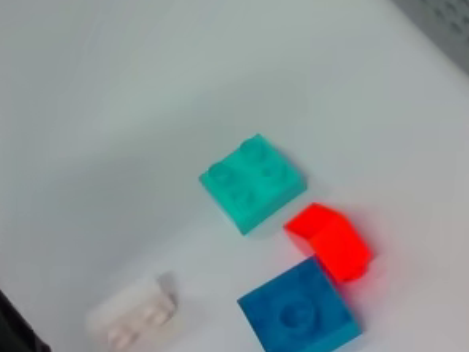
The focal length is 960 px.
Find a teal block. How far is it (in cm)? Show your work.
Position in the image: (253, 182)
Endpoints: (221, 206), (283, 160)
Span in the image = sqrt((283 - 221)**2 + (206 - 160)**2) = 77 px
Physical span ~ 3.1 cm
Depth = focal length * physical span / span in the image = 960 * 3.1 / 77 = 38.6 cm
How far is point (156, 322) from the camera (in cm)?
36.4
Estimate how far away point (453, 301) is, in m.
0.32
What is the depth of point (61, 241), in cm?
41.2
